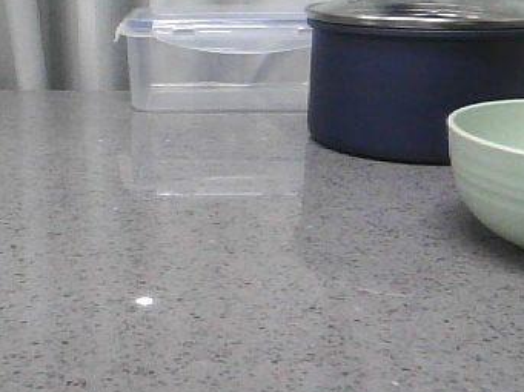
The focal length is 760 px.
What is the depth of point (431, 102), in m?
0.48
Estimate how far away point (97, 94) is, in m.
0.77
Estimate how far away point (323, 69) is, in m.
0.52
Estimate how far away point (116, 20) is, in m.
0.76
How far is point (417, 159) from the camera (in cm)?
49.2
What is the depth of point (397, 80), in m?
0.48
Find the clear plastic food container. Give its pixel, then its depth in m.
(149, 34), 0.619 m
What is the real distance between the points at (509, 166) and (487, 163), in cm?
1.1
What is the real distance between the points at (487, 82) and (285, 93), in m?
0.31
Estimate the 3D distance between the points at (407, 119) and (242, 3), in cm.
37.8
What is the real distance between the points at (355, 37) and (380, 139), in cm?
6.6
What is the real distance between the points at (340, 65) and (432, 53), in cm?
6.1
